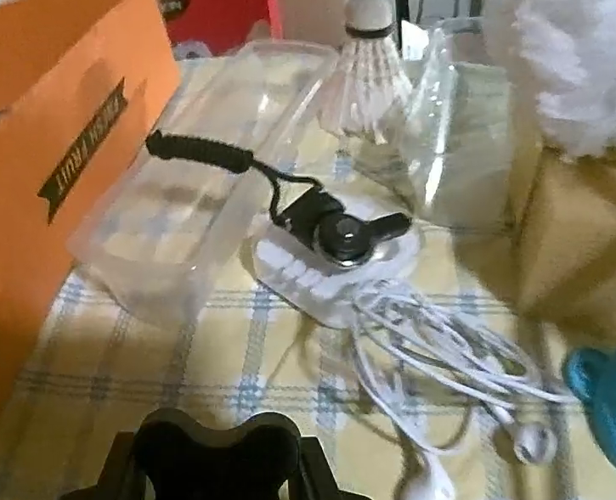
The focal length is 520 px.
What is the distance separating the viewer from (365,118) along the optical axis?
0.317 metres

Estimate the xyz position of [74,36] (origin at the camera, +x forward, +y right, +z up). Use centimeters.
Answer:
(35.0, -17.1, 17.0)

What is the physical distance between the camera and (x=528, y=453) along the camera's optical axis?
0.161 meters

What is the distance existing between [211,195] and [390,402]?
6.01 inches

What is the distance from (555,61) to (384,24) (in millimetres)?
138

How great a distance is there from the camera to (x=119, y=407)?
0.615 feet

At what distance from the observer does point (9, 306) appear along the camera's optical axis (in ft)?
0.624

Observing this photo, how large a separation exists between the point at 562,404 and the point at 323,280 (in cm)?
11.2

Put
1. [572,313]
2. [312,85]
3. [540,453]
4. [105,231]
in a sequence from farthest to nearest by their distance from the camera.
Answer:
[312,85] → [105,231] → [572,313] → [540,453]

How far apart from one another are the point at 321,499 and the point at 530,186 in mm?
182

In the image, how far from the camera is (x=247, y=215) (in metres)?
0.264

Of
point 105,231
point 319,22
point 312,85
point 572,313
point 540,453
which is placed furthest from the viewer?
point 319,22

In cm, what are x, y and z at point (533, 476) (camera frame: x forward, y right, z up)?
(16.1, 8.3, -7.6)

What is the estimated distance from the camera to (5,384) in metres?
0.187

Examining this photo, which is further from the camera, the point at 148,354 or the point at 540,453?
the point at 148,354

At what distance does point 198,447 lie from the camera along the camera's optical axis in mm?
97

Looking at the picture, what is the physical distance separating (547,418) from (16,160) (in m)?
0.232

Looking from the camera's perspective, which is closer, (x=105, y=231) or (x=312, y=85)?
(x=105, y=231)

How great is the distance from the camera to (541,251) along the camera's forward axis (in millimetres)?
195

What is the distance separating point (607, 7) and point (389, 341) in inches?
6.38

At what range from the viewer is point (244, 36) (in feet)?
2.228

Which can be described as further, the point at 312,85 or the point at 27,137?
the point at 312,85

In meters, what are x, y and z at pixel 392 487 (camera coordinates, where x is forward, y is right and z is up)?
(0.162, 0.031, -0.079)
